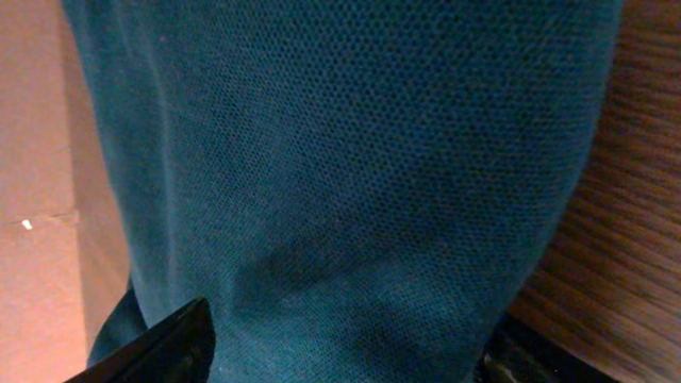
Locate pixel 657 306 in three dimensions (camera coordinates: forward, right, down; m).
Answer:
(0.074, 0.068, 0.025)

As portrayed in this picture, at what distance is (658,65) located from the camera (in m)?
0.07

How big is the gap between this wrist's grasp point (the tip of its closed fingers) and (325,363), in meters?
0.01

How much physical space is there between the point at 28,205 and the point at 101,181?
0.13 meters

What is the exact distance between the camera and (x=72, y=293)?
0.44 meters

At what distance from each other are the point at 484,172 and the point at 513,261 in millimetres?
22

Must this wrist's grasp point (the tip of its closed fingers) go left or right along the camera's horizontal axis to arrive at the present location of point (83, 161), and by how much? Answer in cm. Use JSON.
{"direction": "left", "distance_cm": 25.8}

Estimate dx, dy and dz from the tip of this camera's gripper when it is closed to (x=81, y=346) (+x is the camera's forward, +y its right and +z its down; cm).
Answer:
(38.4, -36.4, 18.2)

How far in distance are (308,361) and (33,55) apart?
0.40 m

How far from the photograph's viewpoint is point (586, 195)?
0.256 feet

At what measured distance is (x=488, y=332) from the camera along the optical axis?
8.2 centimetres

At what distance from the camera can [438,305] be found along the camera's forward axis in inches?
3.07

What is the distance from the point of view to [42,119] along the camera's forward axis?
0.34 metres

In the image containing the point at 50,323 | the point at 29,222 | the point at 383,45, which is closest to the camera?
the point at 383,45

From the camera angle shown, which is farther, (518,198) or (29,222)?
(29,222)

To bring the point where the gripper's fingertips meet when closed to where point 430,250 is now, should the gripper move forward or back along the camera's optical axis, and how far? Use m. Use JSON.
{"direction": "back", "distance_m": 0.020}

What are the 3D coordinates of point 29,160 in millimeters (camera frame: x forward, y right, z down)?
(352, -322, -33)

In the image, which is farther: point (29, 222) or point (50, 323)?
point (50, 323)

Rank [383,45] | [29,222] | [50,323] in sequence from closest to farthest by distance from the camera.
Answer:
[383,45], [29,222], [50,323]

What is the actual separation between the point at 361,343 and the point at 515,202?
0.05 metres

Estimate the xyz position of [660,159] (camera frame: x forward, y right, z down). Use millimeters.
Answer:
(70, 65, -7)

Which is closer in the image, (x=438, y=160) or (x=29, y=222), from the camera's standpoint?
(x=438, y=160)

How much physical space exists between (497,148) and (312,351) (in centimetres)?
7.2

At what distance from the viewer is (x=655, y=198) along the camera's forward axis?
0.07 meters

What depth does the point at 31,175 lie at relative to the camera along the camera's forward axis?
1.176 feet

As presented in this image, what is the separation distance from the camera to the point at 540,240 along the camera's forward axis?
2.94 inches
